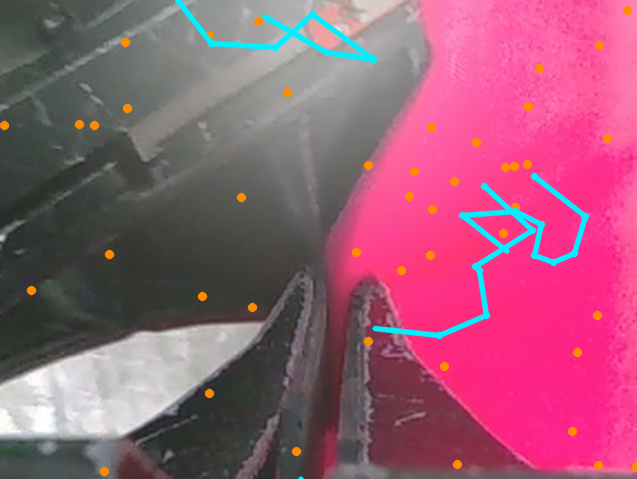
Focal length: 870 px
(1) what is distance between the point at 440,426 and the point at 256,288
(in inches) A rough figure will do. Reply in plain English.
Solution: About 3 inches.
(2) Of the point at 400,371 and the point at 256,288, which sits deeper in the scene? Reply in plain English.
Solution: The more distant is the point at 256,288.
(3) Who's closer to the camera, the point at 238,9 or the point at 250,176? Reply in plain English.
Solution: The point at 238,9 is nearer.
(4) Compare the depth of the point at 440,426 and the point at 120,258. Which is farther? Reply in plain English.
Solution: The point at 120,258 sits farther back.
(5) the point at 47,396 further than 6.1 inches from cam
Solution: Yes
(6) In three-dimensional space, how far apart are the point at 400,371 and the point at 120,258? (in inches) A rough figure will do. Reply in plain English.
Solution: Just about 2 inches.
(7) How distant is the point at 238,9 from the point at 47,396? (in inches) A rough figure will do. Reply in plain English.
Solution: Around 5 inches.
